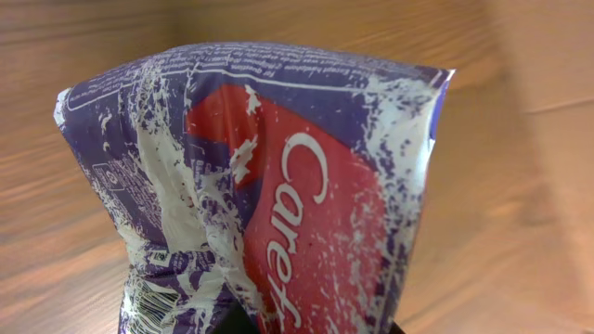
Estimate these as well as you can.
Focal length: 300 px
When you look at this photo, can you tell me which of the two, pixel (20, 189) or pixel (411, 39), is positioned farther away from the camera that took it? Pixel (411, 39).
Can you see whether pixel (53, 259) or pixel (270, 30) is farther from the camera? Pixel (270, 30).
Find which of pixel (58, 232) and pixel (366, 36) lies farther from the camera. Pixel (366, 36).
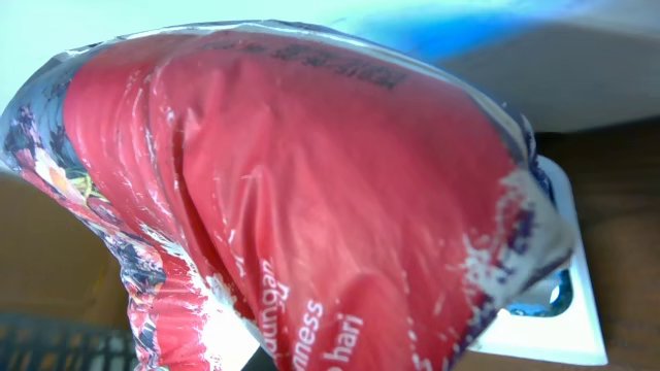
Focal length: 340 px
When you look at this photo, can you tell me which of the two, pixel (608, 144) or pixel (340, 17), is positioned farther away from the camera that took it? Pixel (608, 144).
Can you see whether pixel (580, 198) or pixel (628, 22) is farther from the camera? Pixel (580, 198).
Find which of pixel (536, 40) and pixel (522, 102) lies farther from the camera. Pixel (522, 102).
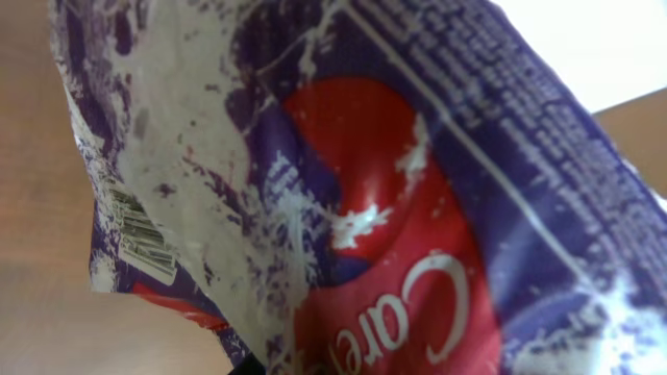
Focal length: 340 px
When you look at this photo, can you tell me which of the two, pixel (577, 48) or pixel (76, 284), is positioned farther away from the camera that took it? Pixel (577, 48).
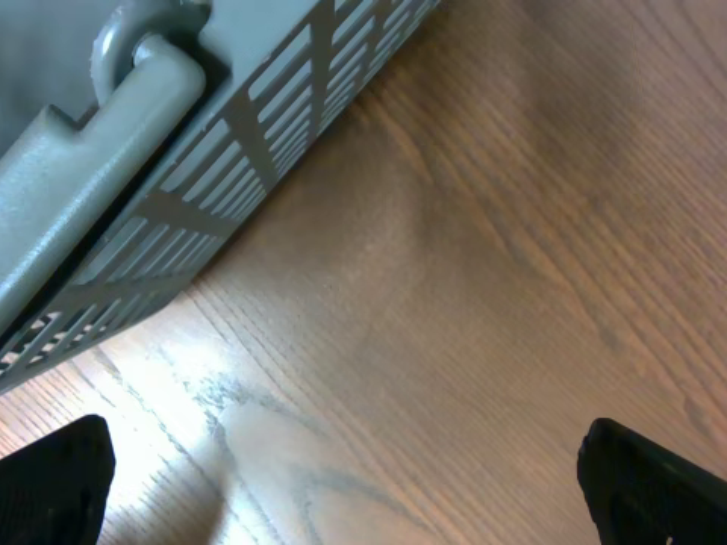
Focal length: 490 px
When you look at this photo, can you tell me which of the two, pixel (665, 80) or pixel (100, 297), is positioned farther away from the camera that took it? Pixel (665, 80).
